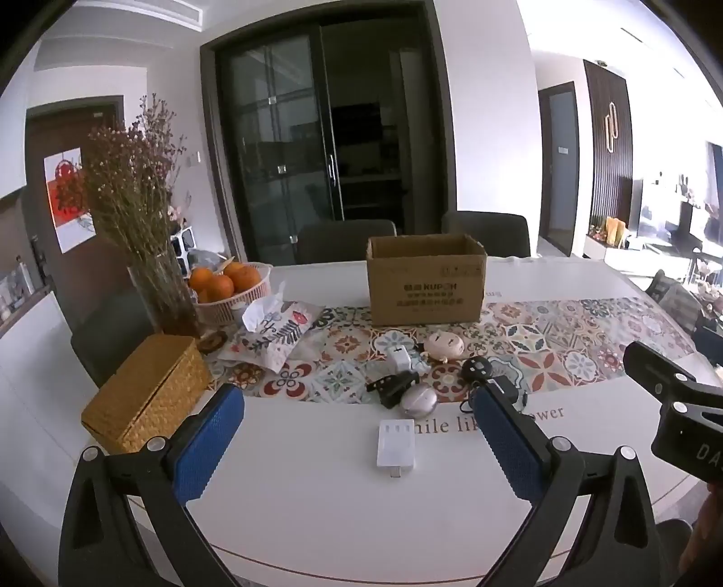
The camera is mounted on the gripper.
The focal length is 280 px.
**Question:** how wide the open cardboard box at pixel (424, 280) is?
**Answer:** 9.1 in

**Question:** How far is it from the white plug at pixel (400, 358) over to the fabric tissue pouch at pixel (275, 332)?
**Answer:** 9.3 in

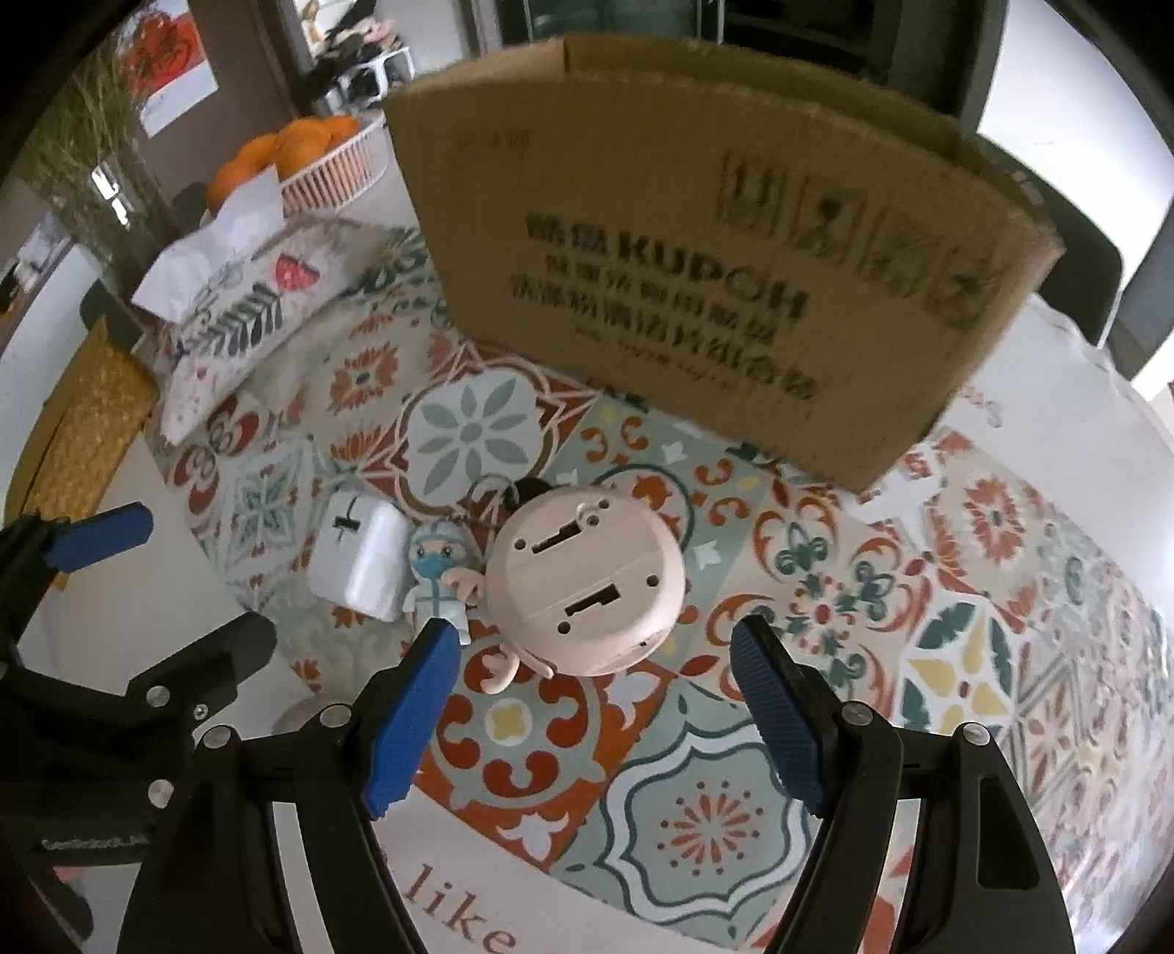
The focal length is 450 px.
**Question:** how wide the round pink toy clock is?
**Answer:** 2.8 in

